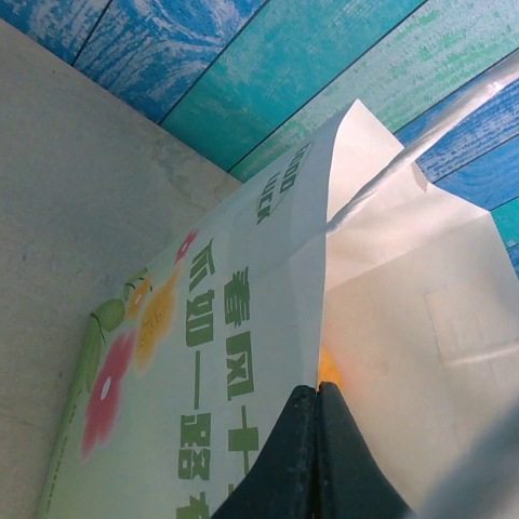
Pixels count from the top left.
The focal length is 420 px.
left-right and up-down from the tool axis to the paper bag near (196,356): left: 4 cm, then down: 3 cm
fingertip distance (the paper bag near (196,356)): 8 cm
